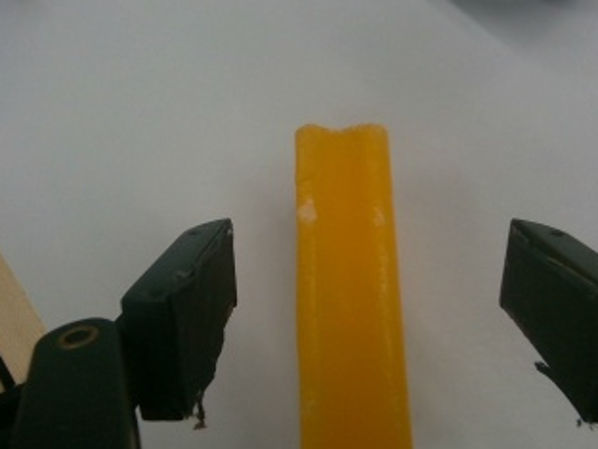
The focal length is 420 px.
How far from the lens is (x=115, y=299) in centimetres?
19.1

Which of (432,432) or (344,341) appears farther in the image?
(432,432)

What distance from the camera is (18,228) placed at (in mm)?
205

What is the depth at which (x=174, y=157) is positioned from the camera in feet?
0.672

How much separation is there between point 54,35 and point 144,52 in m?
0.052

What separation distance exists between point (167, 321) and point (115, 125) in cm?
17.3

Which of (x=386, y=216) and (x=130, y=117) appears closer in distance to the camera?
(x=386, y=216)

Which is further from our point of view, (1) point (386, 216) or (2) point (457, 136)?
(2) point (457, 136)

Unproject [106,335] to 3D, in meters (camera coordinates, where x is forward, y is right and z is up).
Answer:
(0.067, -0.030, -0.017)

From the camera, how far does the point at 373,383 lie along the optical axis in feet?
0.346

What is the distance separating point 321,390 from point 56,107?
0.652ft

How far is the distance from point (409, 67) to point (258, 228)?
108 millimetres

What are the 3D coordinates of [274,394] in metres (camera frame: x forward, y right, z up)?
(0.172, -0.010, -0.070)

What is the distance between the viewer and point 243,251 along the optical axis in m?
0.189

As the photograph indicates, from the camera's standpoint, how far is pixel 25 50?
231mm

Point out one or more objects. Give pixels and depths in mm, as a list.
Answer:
- yellow block (346, 302): 110 mm

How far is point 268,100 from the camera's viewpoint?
207mm

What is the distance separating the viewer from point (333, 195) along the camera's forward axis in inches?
4.67
